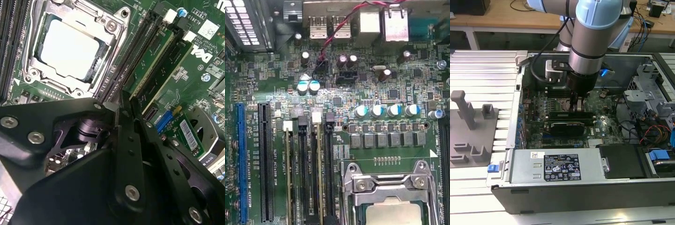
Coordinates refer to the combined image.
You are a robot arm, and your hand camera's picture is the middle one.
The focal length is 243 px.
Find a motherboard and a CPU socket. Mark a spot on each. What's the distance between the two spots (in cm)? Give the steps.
Motherboard: at (368, 87), depth ≈ 19.7 cm
CPU socket: at (389, 212), depth ≈ 18.6 cm
Gap across the image ≈ 9.9 cm
Depth gap = 19.7 − 18.6 = 1.1 cm
Total distance = √(gap across the image² + depth gap²) = √(9.9² + 1.1²) = 10.0 cm
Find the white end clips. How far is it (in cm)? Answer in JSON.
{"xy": [317, 117], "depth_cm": 17.6}
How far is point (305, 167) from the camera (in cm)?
19.0
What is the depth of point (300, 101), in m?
0.194
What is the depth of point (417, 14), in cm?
18.0
